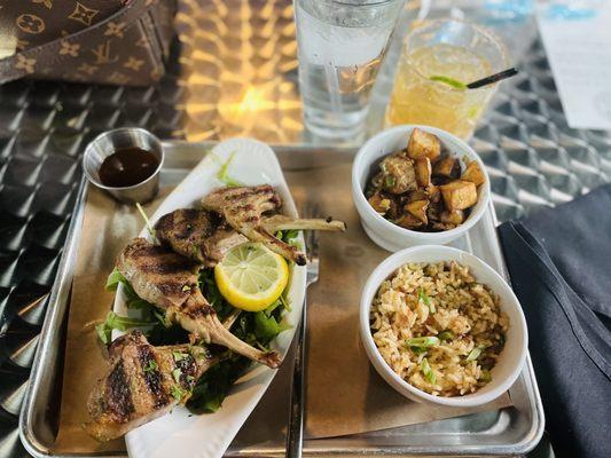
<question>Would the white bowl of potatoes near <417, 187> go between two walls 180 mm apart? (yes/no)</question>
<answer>Yes.</answer>
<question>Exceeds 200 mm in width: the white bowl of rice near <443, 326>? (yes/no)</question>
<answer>No.</answer>
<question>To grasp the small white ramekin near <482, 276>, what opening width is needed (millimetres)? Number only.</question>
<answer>117</answer>
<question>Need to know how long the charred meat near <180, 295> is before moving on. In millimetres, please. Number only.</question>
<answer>127</answer>
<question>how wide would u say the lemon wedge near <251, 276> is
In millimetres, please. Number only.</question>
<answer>50</answer>
